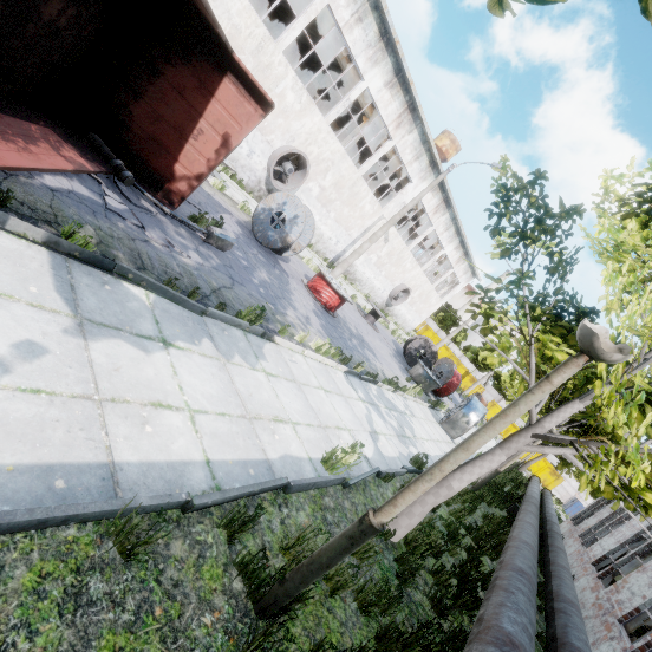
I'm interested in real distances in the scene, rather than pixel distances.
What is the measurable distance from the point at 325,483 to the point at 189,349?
258 centimetres

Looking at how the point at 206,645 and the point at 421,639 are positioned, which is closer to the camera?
the point at 206,645

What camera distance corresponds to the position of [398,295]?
3398 centimetres

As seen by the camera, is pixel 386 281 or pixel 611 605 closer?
pixel 611 605

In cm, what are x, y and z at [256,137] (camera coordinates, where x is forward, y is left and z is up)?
(1770, 319, 880)

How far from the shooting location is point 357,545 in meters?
2.82

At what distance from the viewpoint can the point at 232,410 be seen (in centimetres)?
487

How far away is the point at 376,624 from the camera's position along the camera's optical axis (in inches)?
163

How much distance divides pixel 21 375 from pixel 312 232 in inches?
450

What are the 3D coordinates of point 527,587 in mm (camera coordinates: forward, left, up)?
(4791, -2605, -3371)

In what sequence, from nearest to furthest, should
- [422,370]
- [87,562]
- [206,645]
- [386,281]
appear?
[87,562]
[206,645]
[422,370]
[386,281]

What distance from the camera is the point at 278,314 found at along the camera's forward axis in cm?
928

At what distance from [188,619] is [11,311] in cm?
283

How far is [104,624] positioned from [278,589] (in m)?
1.23

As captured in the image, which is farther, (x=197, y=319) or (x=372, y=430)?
(x=372, y=430)

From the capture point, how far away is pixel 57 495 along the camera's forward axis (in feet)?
8.53

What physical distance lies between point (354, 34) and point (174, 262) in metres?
15.8

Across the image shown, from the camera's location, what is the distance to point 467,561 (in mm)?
6974

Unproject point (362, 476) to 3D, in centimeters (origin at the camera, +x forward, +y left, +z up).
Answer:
(617, -60, -245)

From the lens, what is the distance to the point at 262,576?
3.15 m

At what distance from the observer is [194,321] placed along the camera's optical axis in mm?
5722

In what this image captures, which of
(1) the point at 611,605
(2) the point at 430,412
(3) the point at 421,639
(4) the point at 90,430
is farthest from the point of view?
(2) the point at 430,412

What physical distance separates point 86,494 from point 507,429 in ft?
170
